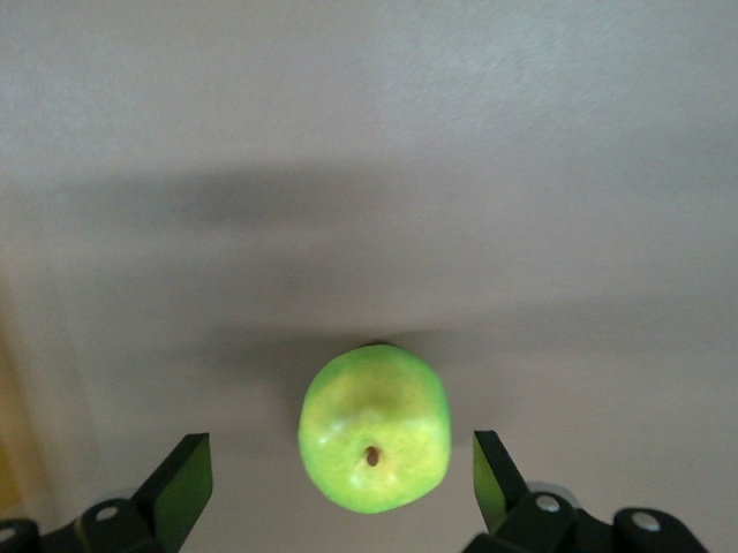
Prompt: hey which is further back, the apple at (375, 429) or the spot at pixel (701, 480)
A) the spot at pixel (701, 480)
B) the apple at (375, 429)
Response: A

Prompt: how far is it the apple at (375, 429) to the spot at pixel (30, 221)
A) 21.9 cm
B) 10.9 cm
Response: A

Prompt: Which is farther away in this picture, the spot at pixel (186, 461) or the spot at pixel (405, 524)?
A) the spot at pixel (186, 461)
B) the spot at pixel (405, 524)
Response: B

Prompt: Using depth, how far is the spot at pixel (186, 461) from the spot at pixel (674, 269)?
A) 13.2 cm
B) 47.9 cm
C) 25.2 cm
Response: C

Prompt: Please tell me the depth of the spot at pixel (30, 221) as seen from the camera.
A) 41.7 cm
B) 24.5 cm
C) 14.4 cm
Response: B

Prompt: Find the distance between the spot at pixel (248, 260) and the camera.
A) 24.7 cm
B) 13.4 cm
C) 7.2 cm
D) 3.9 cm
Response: A

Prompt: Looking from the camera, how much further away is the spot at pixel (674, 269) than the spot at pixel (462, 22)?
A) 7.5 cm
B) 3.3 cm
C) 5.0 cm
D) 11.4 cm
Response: B

